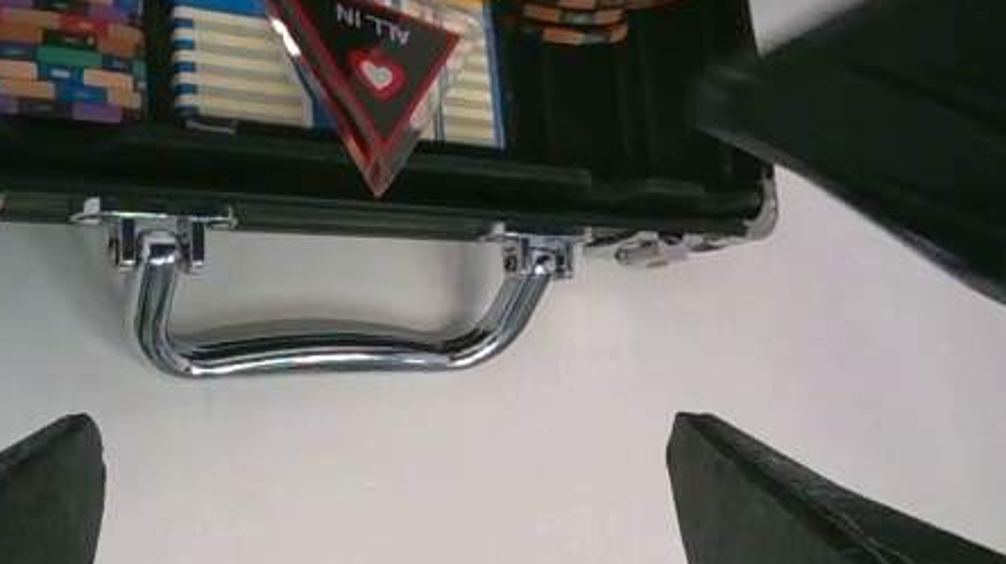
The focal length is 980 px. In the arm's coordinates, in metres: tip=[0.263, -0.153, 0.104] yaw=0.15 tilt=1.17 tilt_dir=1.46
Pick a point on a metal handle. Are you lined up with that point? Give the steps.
Metal handle: at (155, 250)
Spot straight below the gripper: (173, 474)
Offset right in the image ≈ -0.016 m
Offset up in the image ≈ 0.045 m
Image right, in the arm's axes = (cos(yaw), sin(yaw)) = (cos(0.15), sin(0.15)) = (0.989, 0.149)
Image up, in the arm's axes = (-sin(yaw), cos(yaw)) = (-0.149, 0.989)
Move = offset right * image right + offset up * image up = -0.016 * (0.989, 0.149) + 0.045 * (-0.149, 0.989) = (-0.023, 0.042) m
Goal = tip + move = (0.263, -0.153) + (-0.023, 0.042) = (0.240, -0.111) m
Length of the move = sqrt((-0.023)^2 + 0.042^2) = 0.048 m
Lined up (within 0.02 m)? 0.048 >= 0.02, so no
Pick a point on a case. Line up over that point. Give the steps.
Case: at (608, 182)
Spot straight below the gripper: (173, 474)
Offset right in the image ≈ 0.106 m
Offset up in the image ≈ 0.080 m
Image right, in the arm's axes = (cos(yaw), sin(yaw)) = (cos(0.15), sin(0.15)) = (0.989, 0.149)
Image up, in the arm's axes = (-sin(yaw), cos(yaw)) = (-0.149, 0.989)
Move = offset right * image right + offset up * image up = 0.106 * (0.989, 0.149) + 0.080 * (-0.149, 0.989) = (0.093, 0.095) m
Goal = tip + move = (0.263, -0.153) + (0.093, 0.095) = (0.356, -0.058) m
Length of the move = sqrt(0.093^2 + 0.095^2) = 0.133 m
Lined up already (within 0.02 m)? 0.133 >= 0.02, so no
